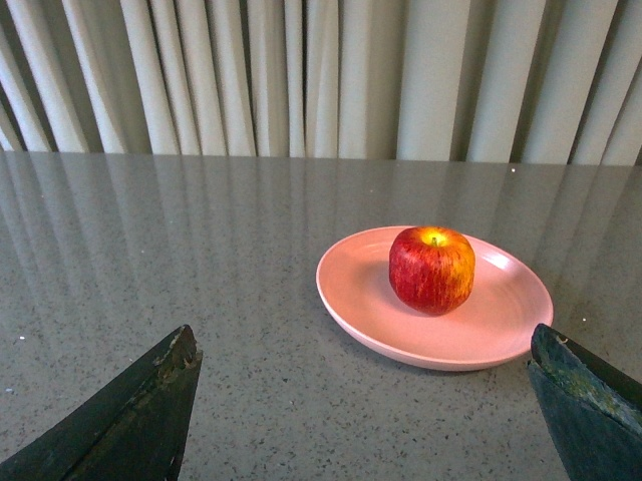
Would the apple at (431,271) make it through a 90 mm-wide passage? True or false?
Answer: true
